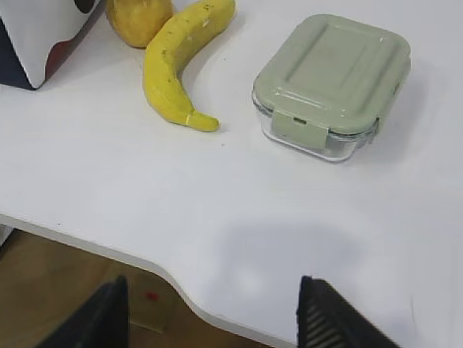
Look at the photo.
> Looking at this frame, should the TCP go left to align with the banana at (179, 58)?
Yes.
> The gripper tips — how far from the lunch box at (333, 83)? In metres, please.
0.308 m.
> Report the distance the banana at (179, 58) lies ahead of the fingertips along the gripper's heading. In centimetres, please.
37.8 cm.
